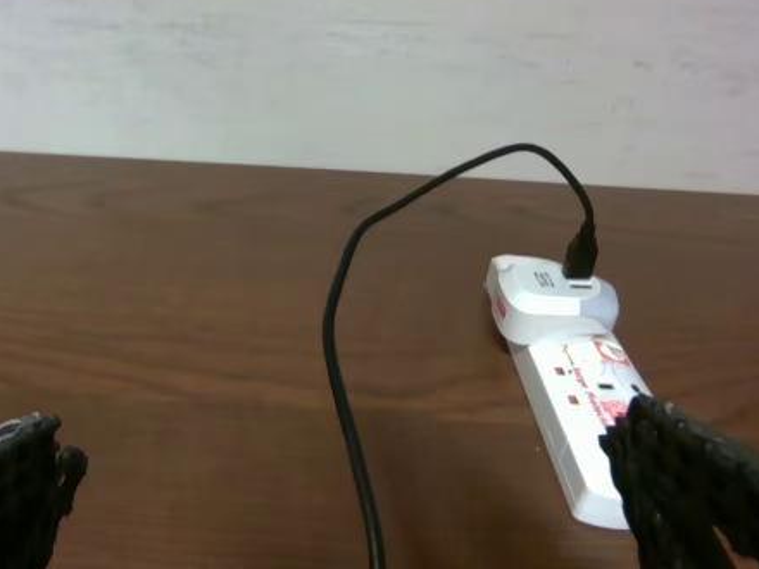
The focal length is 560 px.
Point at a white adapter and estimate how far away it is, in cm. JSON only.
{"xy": [554, 311], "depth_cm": 34.9}
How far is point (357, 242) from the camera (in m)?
0.48
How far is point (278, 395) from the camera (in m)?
0.33
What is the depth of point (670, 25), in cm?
52.7
